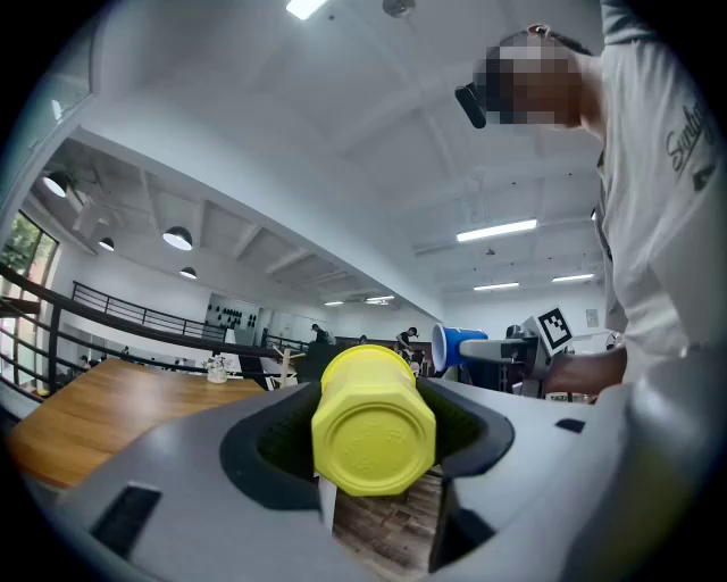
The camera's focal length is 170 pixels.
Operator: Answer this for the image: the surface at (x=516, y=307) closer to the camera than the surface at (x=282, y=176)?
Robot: no
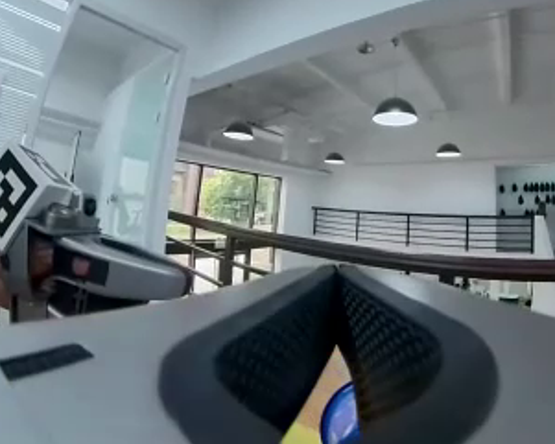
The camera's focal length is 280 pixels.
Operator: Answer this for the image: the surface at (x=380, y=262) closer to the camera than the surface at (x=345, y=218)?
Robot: yes
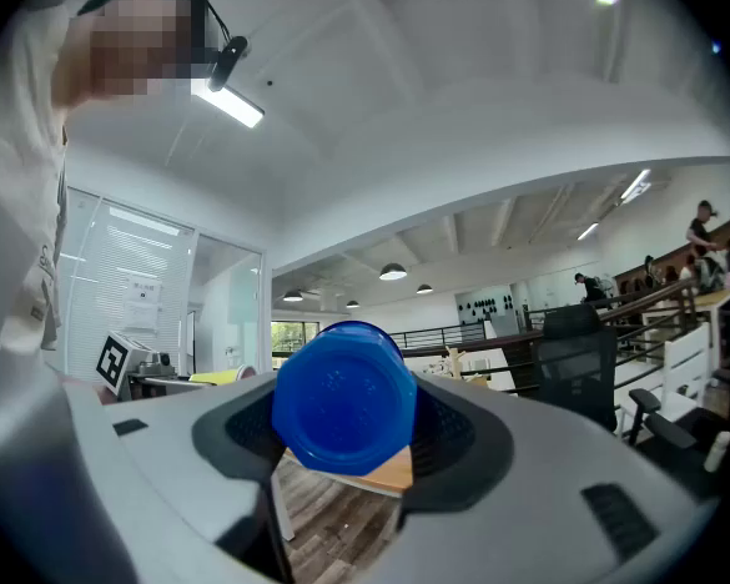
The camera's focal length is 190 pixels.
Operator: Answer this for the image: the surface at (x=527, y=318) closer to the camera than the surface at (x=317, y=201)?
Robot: no
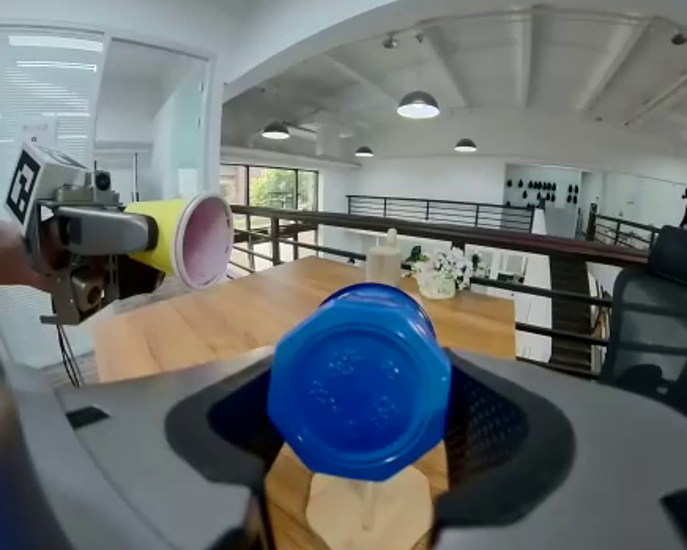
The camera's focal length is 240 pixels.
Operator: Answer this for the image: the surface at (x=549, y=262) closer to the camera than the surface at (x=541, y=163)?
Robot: yes
